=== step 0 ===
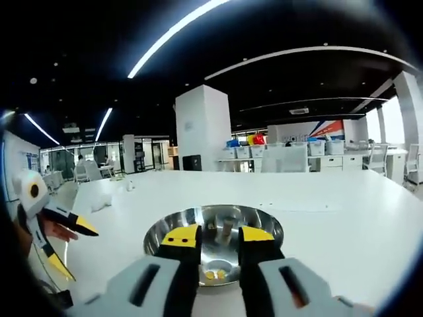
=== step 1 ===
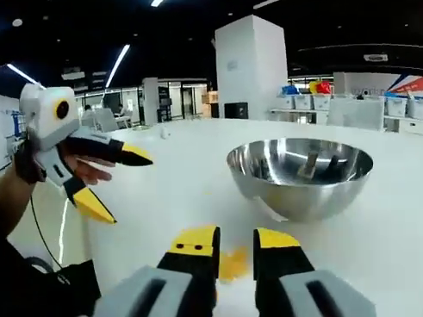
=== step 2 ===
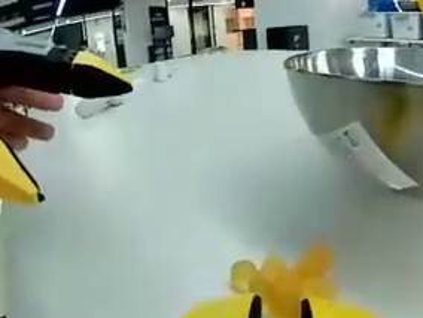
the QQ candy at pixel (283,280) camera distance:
129 mm.
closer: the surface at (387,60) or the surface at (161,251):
The surface at (161,251).
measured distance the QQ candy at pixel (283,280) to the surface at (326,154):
174 mm.
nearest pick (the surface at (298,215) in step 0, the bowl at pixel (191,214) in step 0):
The bowl at pixel (191,214) in step 0.
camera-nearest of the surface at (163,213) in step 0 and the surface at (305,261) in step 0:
The surface at (305,261) in step 0.
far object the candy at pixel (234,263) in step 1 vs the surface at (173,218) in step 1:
The surface at (173,218) in step 1.
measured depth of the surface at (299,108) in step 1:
2350 mm.
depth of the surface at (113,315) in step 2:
135 mm.
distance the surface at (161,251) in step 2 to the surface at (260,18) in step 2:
3468 mm.
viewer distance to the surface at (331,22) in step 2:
2491 mm.
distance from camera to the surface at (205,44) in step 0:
1792 mm.
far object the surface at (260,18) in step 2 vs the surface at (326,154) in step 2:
The surface at (260,18) in step 2.
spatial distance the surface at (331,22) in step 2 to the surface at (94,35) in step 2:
5227 mm.
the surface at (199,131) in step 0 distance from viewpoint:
3014 mm.
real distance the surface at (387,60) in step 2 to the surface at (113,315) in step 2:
275 mm.
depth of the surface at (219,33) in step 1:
3061 mm.
